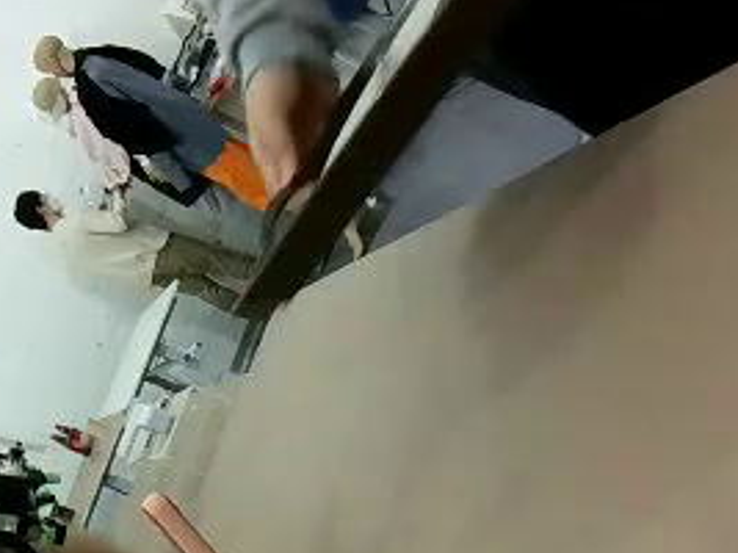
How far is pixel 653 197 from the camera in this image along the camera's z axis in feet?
1.82

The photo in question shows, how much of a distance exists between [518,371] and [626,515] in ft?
0.58

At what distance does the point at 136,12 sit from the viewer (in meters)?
4.86

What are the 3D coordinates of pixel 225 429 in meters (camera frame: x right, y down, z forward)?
(-0.184, 0.197, 1.274)

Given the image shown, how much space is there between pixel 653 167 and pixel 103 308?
4.36m

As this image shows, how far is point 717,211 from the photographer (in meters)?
0.49

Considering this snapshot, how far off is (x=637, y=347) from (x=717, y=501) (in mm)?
125

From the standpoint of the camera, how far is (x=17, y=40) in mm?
4550

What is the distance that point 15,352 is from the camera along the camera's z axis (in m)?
4.49

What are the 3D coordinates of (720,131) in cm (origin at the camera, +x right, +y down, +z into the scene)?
(19.0, -8.0, 51.9)

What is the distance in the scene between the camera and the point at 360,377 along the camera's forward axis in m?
0.88

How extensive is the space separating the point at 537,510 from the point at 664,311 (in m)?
0.12

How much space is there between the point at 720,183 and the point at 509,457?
0.650 ft

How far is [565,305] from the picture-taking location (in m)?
0.60

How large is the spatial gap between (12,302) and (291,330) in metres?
3.66

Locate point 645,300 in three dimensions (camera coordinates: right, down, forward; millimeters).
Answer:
(146, 10, 519)

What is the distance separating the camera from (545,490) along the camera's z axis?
0.52 metres

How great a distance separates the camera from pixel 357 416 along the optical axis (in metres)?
0.85
